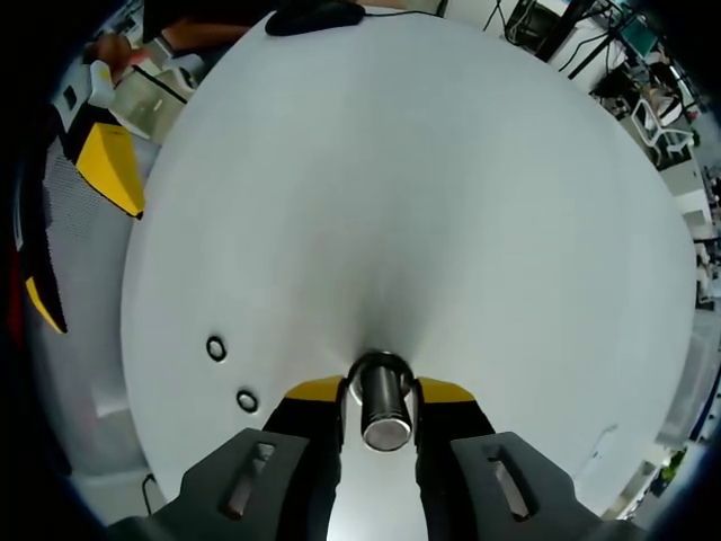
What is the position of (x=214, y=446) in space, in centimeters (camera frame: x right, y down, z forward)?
(-13.5, 15.0, 13.4)

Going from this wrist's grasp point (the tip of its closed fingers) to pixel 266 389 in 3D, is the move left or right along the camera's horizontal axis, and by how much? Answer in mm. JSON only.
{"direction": "left", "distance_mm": 73}

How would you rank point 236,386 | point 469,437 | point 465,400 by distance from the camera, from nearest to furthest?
point 469,437, point 465,400, point 236,386

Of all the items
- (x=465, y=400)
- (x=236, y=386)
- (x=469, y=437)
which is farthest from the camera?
(x=236, y=386)

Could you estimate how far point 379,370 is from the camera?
116 mm

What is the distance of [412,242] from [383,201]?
0.102 ft

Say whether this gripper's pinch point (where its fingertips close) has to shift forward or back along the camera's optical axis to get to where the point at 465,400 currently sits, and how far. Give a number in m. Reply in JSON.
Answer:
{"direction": "back", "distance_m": 0.049}

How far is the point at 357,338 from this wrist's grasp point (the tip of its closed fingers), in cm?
2.9

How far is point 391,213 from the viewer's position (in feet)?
0.462

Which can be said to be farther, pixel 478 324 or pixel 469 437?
pixel 478 324

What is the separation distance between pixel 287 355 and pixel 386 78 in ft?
0.717

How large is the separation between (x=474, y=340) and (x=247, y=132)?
0.221 meters

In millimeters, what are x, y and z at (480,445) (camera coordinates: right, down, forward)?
(32, 49, 50)

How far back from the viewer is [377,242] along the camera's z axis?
0.140 metres

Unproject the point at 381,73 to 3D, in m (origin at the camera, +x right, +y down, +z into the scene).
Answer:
(0.010, -0.164, 0.145)

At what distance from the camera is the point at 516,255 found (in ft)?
0.462

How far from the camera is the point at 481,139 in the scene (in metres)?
0.143

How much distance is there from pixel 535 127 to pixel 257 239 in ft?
0.803

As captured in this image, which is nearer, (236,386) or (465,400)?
(465,400)

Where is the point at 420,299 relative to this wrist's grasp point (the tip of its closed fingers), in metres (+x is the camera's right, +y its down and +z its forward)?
(0.026, -0.047, 0.014)

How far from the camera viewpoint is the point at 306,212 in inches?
5.53

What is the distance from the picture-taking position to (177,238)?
0.458 ft

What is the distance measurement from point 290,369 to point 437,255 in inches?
4.56

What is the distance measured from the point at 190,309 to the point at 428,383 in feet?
0.536

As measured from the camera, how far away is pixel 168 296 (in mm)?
138

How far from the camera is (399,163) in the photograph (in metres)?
0.142
